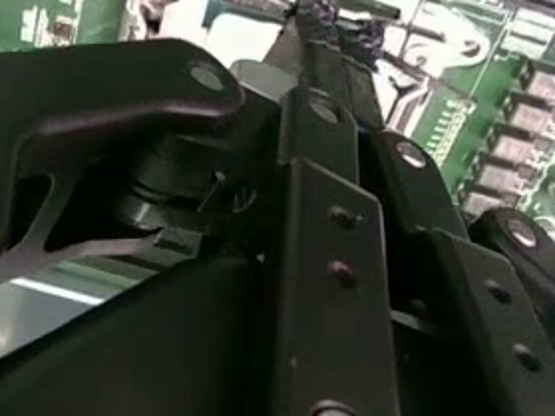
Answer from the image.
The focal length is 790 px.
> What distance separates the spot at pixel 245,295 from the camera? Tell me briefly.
About 9 centimeters.
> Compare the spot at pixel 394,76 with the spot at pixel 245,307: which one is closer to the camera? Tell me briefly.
Closer: the spot at pixel 245,307
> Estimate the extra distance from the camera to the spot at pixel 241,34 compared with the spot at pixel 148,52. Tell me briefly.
The spot at pixel 241,34 sits 9 centimeters further back.
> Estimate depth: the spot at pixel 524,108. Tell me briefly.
It's roughly 21 centimeters from the lens.
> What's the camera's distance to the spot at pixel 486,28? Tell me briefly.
About 20 centimeters.
